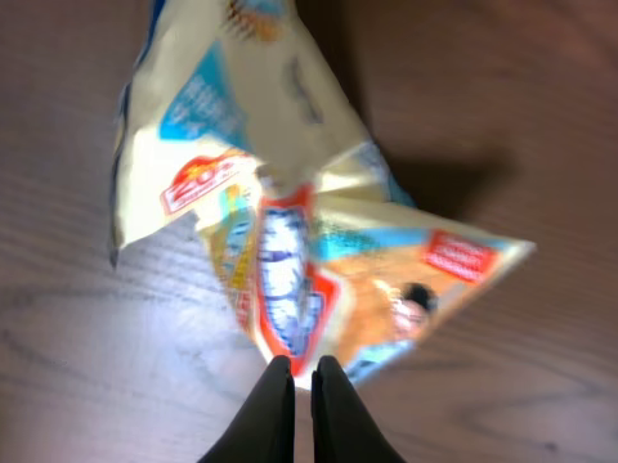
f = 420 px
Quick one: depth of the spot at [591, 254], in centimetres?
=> 24.2
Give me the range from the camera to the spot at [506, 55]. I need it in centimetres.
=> 18.8
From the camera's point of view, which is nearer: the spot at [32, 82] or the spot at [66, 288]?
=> spot at [32, 82]
